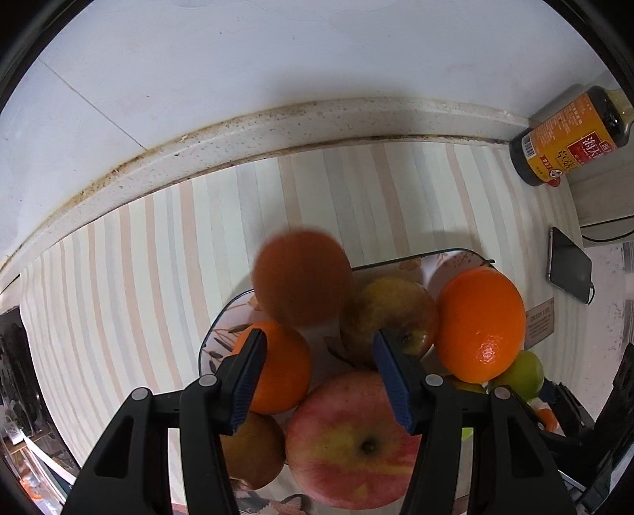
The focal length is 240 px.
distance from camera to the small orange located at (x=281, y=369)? 12.9 cm.
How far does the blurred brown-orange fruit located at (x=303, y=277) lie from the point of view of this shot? Its depth is about 12.2 cm.
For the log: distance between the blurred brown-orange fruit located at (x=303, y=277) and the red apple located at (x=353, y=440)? The distance is about 9.4 cm.
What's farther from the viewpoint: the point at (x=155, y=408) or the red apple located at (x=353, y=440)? The red apple located at (x=353, y=440) is further.
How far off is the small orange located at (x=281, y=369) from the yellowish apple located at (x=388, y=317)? About 6.7 cm, straight-line.
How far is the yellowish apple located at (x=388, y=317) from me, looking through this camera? It's 13.1 cm away.
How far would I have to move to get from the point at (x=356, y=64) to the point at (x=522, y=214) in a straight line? Estimated: 24.1 cm.
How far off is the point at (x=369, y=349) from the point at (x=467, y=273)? Just about 8.9 cm.
